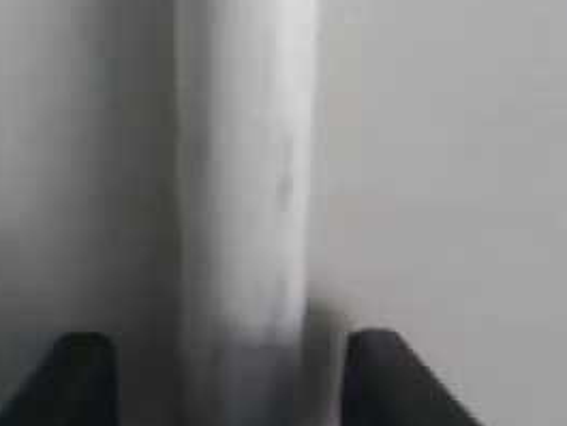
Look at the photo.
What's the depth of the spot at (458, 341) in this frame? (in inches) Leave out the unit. 4.9
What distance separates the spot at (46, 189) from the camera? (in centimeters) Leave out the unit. 11.3
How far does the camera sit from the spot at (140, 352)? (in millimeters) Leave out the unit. 123
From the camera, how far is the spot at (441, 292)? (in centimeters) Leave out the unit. 12.2
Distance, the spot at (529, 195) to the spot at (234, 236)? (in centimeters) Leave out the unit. 3.3
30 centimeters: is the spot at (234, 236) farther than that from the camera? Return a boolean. false
